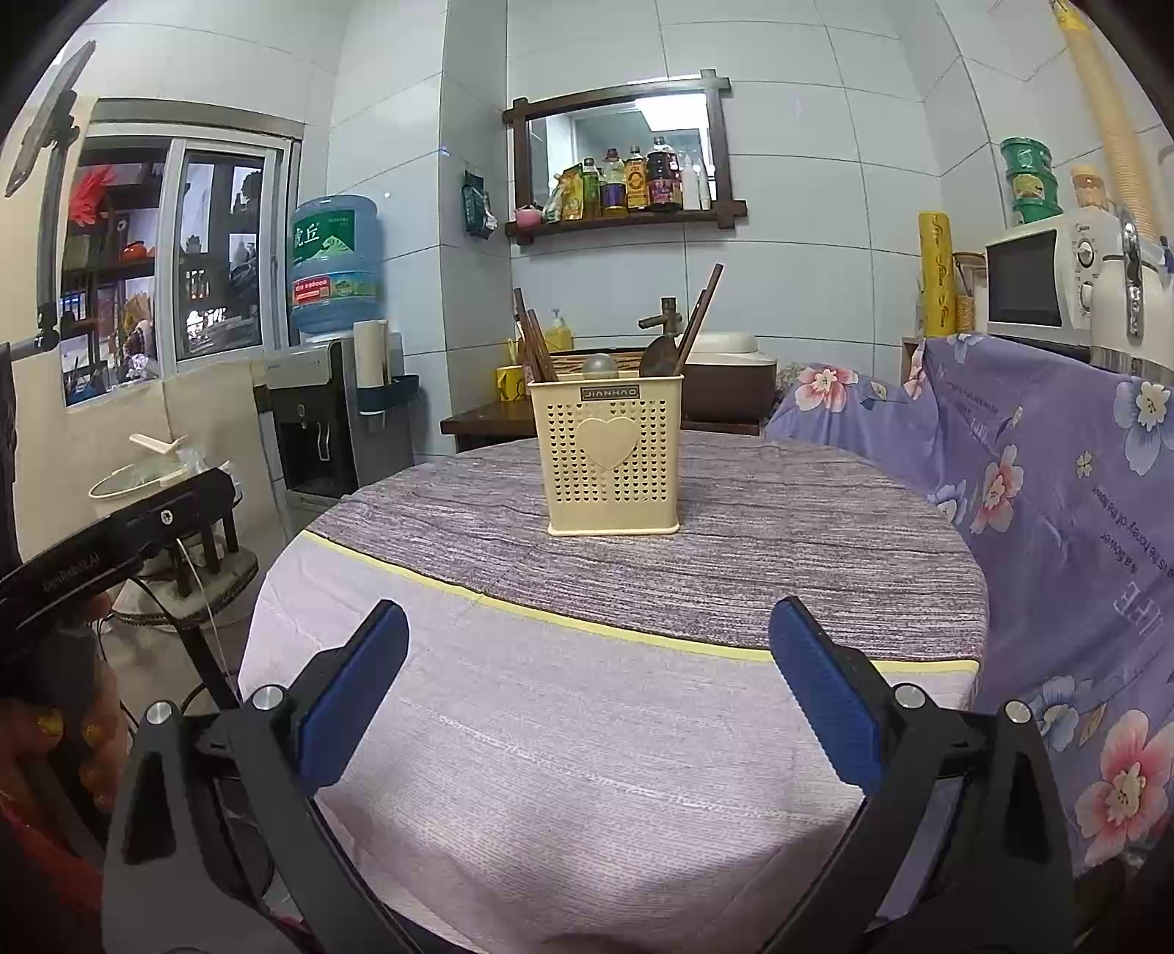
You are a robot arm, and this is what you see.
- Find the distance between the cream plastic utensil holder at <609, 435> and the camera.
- 41.5 cm
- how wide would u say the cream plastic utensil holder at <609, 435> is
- 12.9 cm
